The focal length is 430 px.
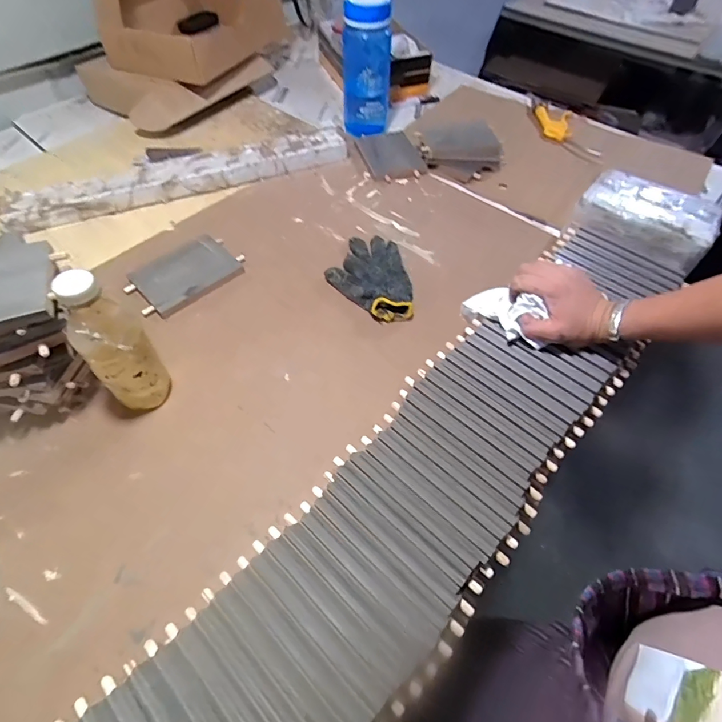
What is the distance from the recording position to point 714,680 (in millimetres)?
212

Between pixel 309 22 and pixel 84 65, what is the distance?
0.805 m

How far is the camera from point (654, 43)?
1588 mm

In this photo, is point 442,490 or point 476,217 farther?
point 476,217

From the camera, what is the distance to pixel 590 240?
2.175ft

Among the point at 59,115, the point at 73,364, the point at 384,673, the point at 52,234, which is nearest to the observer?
the point at 384,673

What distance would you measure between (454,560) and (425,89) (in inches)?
47.00

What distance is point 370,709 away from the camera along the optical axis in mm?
331

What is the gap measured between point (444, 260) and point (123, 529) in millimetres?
617

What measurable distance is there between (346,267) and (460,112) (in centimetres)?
79.2

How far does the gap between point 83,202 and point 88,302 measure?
499 millimetres

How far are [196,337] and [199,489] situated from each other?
0.244 meters

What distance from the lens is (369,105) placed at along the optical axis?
99.9cm

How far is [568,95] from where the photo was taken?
5.904 ft

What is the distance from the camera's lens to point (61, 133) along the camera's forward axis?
1.030m

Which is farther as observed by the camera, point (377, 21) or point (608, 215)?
point (377, 21)

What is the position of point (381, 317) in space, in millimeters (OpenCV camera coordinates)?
(32, -67, 671)

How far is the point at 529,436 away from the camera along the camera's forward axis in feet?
1.507

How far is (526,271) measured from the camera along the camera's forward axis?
1.706ft

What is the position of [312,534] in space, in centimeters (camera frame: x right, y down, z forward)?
(-4.5, 16.3, 40.3)

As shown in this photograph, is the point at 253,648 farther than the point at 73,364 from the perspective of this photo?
No

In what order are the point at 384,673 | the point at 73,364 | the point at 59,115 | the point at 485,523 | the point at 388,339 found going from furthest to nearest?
the point at 59,115
the point at 388,339
the point at 73,364
the point at 485,523
the point at 384,673

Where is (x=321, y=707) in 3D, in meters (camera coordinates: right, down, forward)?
(-0.030, 0.267, 0.332)
